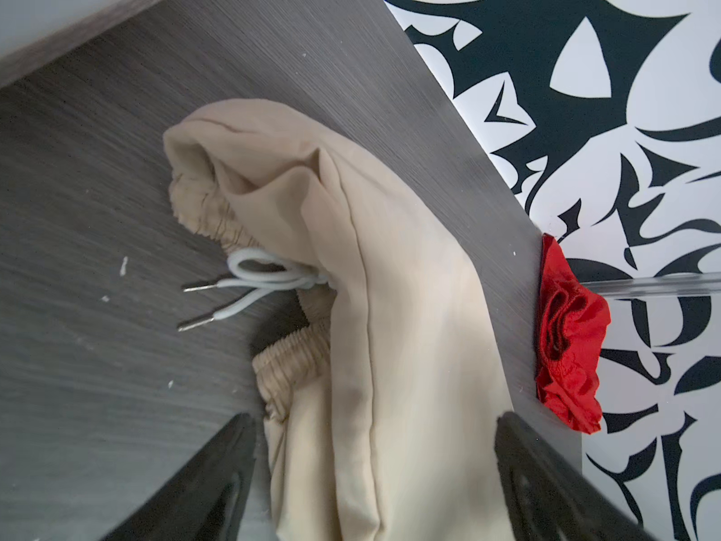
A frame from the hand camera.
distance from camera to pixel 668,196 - 51.3 cm.
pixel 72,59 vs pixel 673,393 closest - Pixel 72,59.
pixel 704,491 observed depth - 56.3 cm.
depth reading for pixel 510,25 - 37.4 cm.
